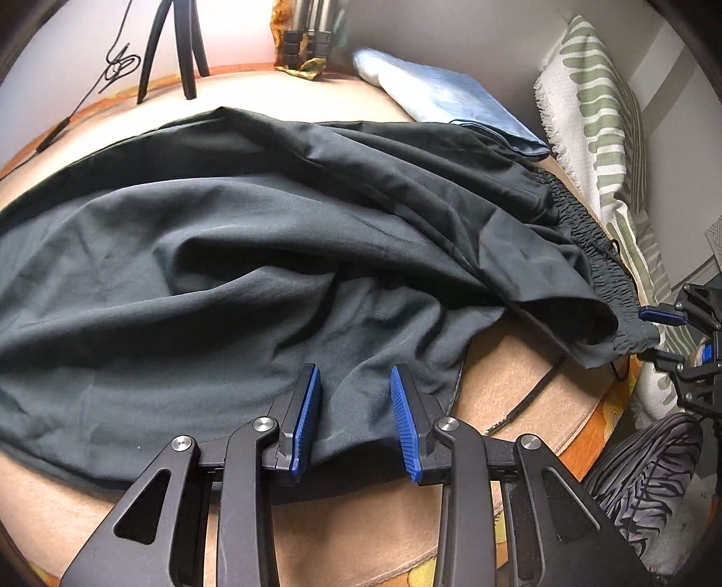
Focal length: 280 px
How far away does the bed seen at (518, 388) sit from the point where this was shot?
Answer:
About 14.1 centimeters.
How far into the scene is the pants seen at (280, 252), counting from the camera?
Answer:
11.8 centimeters, roughly.
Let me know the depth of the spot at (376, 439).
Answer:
Depth: 9.3 centimeters.
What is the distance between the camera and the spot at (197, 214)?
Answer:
It's 11.5 centimeters away.
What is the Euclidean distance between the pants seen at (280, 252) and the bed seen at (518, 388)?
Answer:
Just about 15.1 centimeters.
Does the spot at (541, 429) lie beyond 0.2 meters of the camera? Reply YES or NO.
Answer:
NO
